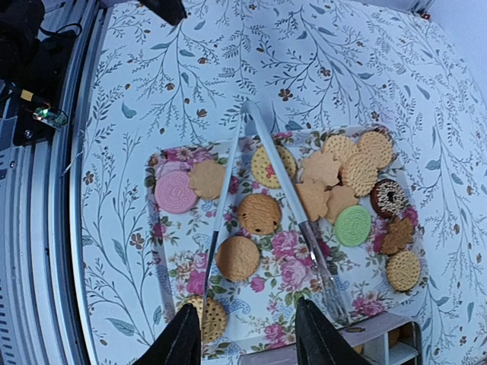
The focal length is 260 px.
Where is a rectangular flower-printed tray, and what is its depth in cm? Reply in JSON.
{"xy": [259, 304], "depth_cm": 23.6}
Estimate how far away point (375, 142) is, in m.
0.287
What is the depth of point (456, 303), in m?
0.253
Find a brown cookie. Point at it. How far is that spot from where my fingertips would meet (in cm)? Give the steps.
Where the fingertips would meet: pixel (247, 313), depth ~ 9.3 cm
Brown cookie: pixel (259, 212), depth ~ 25.5 cm
Forward = object depth - fingertip depth = 25.5 - 9.3 = 16.2 cm
Right of the fingertips ~ 1.4 cm
Down from the fingertips ~ -2.1 cm
Distance = sqrt(forward**2 + right**2 + down**2) = sqrt(16.2**2 + 1.4**2 + (-2.1)**2) = 16.4 cm
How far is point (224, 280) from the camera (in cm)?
23.9
